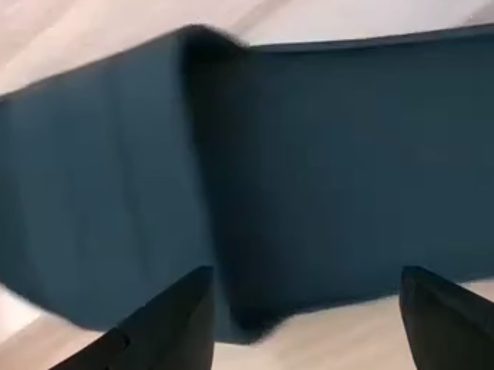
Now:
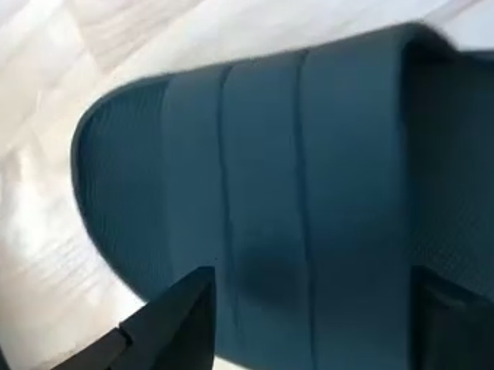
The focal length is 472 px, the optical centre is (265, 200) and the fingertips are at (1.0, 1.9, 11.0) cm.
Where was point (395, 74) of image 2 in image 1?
[177, 71]
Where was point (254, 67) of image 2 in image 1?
[76, 76]
